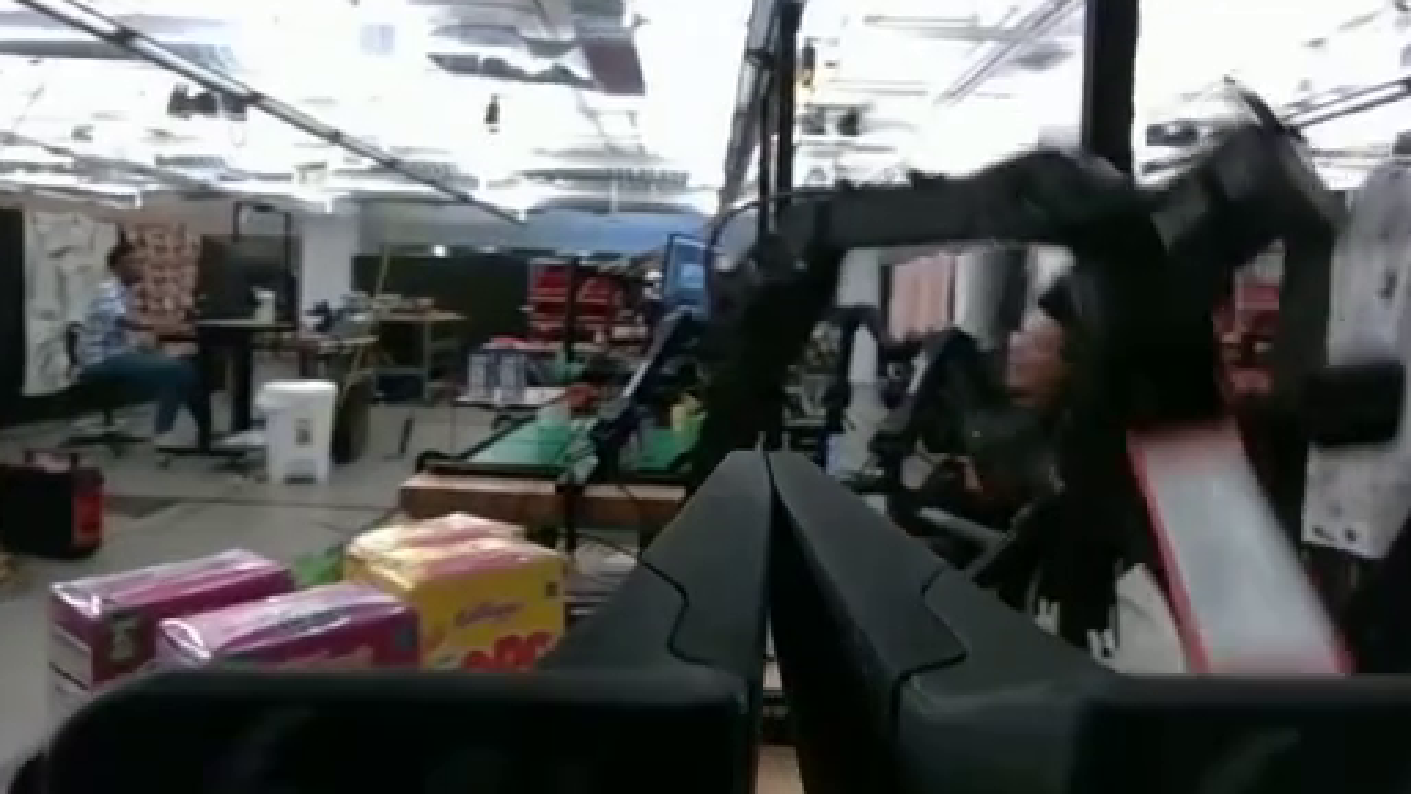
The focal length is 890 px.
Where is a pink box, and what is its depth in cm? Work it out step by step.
Pixel: (341, 625)
Opposite edges: (160, 625), (415, 625)
Size in the image = 415 - 160 = 255 px
Actual size ≈ 8.0 cm
Depth = focal length × actual size / size in the image = 890 × 8.0 / 255 = 27.9 cm
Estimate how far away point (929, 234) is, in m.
0.575
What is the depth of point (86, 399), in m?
4.676
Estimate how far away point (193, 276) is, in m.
4.891
